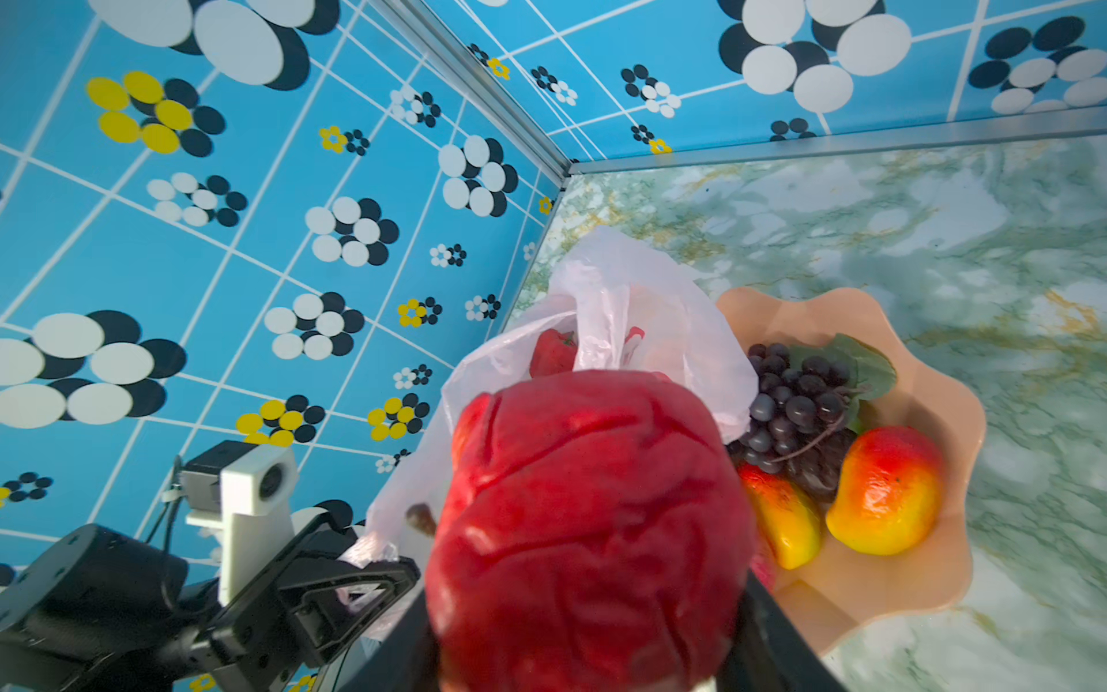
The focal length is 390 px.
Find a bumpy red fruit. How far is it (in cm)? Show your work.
Pixel: (597, 531)
Edges: (437, 531), (755, 531)
Size in the image = 755 - 437 = 318 px
Real size ≈ 5.6 cm
Distance from the camera = focal length * real size / size in the image = 390 * 5.6 / 318 = 6.9 cm
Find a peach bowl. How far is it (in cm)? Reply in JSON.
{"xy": [847, 589], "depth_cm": 25.7}
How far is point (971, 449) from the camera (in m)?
0.228
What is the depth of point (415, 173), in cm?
61.7
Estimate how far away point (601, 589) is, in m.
0.061
